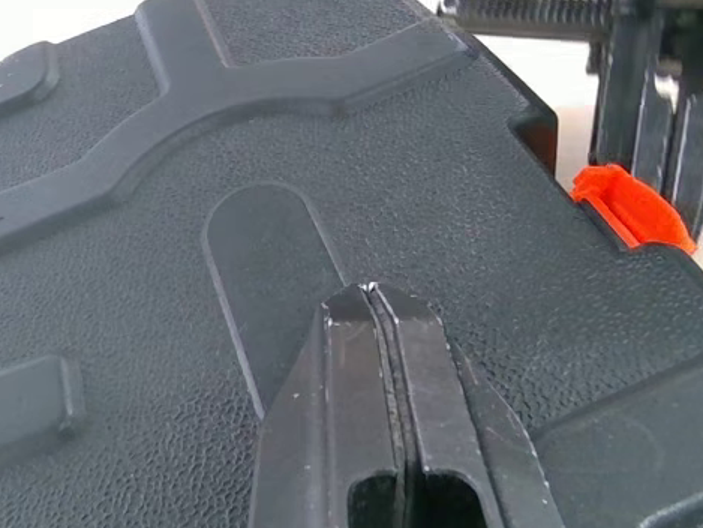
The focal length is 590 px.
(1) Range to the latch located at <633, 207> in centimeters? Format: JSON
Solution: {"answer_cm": 12.2}
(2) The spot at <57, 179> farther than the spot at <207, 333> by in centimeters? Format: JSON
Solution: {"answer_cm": 3.3}
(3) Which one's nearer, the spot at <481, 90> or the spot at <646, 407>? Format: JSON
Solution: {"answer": "spot at <646, 407>"}
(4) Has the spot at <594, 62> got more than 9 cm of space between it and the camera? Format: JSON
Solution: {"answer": true}
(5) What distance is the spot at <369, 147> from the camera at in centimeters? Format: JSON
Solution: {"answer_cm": 13.4}
